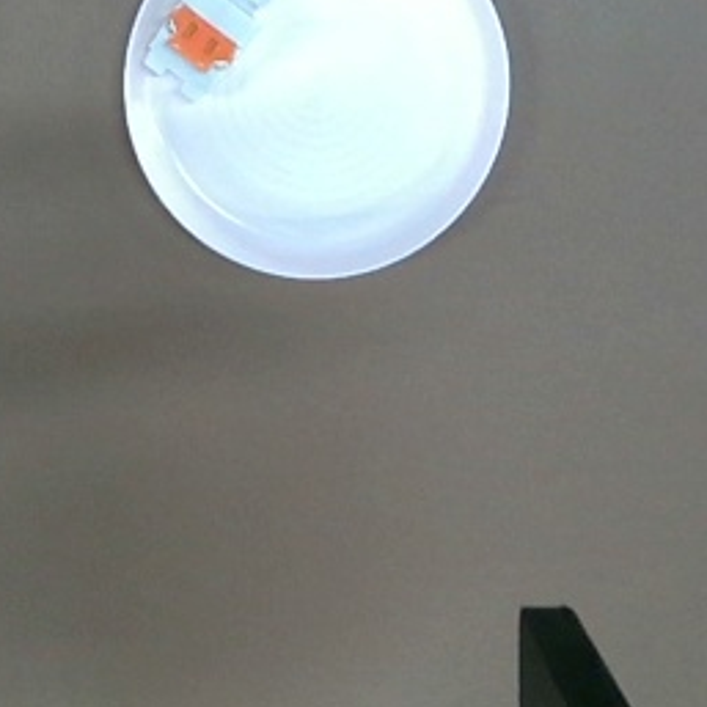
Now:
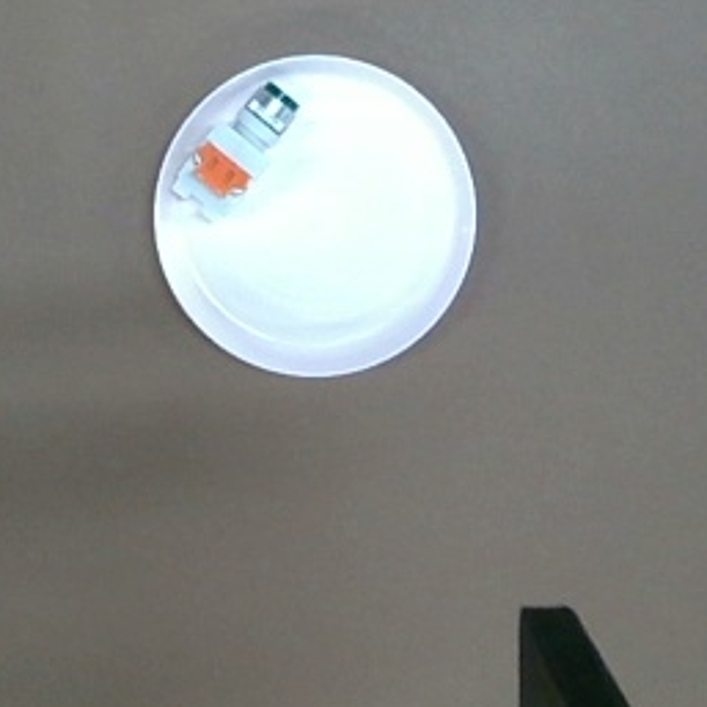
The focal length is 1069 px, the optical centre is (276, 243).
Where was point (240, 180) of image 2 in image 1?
[225, 49]
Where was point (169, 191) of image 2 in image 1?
[140, 66]
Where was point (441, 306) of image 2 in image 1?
[469, 191]
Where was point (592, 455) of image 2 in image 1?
[644, 356]
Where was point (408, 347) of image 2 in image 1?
[431, 241]
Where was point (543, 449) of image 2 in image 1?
[587, 351]
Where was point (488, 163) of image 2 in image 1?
[524, 18]
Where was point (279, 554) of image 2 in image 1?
[287, 474]
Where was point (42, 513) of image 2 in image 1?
[18, 437]
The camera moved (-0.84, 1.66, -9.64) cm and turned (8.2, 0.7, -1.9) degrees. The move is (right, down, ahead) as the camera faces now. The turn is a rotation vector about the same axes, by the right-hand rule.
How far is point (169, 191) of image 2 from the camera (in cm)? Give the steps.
In image 1: (140, 66)
Lens distortion: small
Corrected for the turn = (140, 66) rotated by (-8.2, -0.7, 1.9) degrees = (132, 216)
Parallax in x = 132 − 169 = -37 px
Pixels from centre = 132 − 276 = -144 px
Depth = (focal length × move right − pixels from centre × move ahead) ÷ parallax = (1069 × (-0.84) − (-144) × (-9.64)) ÷ (-37) = (-897.96 − 1388.16) ÷ (-37) = -2286.12 ÷ (-37) = 61.8 cm
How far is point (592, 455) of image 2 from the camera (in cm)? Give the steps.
In image 1: (644, 356)
Lens distortion: small
Corrected for the turn = (644, 356) rotated by (-8.2, -0.7, 1.9) degrees = (632, 526)
Parallax in y = 526 − 455 = 71 px
Pixels from centre = 526 − 243 = 283 px
Depth = (focal length × move down − pixels from centre × move ahead) ÷ parallax = (1069 × 1.66 − 283 × (-9.64)) ÷ 71 = (1774.54 − (-2728.12)) ÷ 71 = 4502.66 ÷ 71 = 63.4 cm
